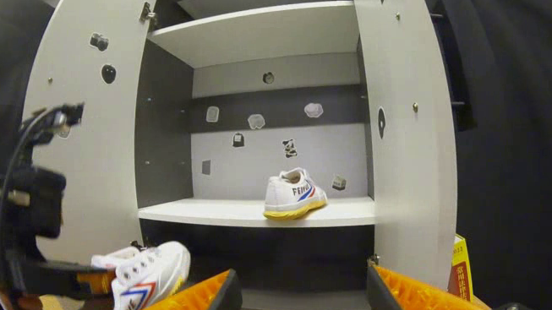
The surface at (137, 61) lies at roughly 512 millimeters from the camera.
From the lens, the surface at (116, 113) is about 461 millimeters away.
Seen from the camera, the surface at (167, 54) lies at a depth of 645 millimeters.
